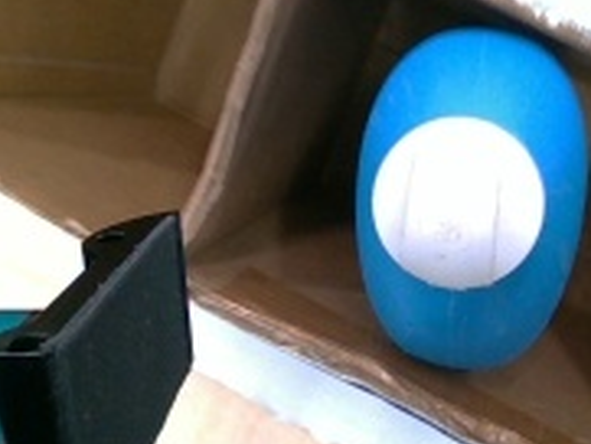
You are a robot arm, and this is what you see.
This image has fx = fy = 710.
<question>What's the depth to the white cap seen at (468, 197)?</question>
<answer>127 mm</answer>
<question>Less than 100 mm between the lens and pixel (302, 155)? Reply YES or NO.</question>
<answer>NO</answer>
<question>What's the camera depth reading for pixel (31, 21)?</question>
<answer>256 mm</answer>
